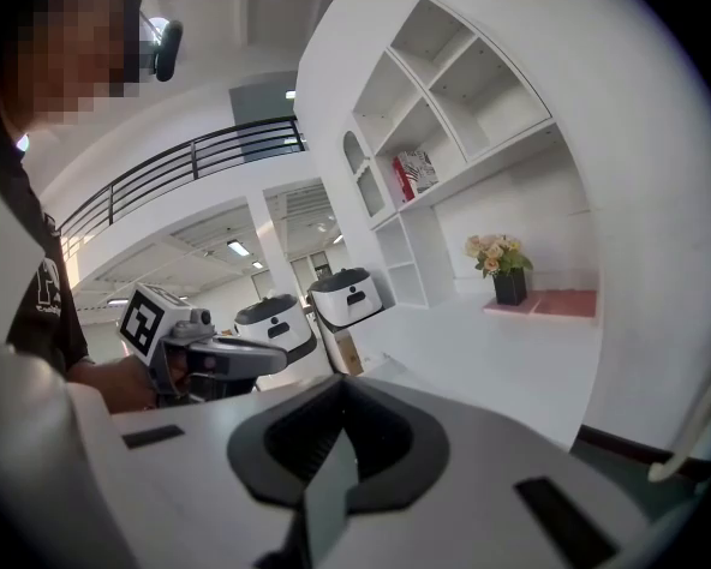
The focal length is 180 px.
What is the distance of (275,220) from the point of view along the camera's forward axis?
3151mm

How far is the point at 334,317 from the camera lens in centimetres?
143.3

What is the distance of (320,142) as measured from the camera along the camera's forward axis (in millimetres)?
1783

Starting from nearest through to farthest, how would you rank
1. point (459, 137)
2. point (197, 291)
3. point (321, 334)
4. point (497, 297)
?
1. point (459, 137)
2. point (497, 297)
3. point (321, 334)
4. point (197, 291)

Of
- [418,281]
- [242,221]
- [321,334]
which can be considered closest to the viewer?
[418,281]

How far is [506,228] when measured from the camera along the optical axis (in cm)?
61.7

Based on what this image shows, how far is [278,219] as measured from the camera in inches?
123.78

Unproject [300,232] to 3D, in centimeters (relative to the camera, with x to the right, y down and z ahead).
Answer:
(-128.9, -124.7, 413.0)

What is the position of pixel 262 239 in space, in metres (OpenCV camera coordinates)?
(-1.079, -0.531, 1.947)

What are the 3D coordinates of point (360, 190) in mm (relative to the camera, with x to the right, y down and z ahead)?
(35, -576, 1043)

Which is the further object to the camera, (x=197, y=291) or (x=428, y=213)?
(x=197, y=291)

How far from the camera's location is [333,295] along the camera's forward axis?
1426 millimetres

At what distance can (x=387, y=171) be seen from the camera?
0.830 m

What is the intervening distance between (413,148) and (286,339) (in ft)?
4.808

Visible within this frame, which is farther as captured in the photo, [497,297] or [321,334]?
[321,334]

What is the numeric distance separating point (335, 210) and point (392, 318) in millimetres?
1666

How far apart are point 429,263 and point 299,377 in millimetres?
1225

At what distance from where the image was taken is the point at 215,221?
241.7cm

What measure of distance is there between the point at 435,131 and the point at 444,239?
556 mm

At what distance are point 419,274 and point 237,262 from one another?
14.966 ft

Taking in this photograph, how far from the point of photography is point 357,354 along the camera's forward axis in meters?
1.137

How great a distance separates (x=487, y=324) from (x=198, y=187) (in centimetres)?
292.4

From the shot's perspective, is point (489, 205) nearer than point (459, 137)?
No
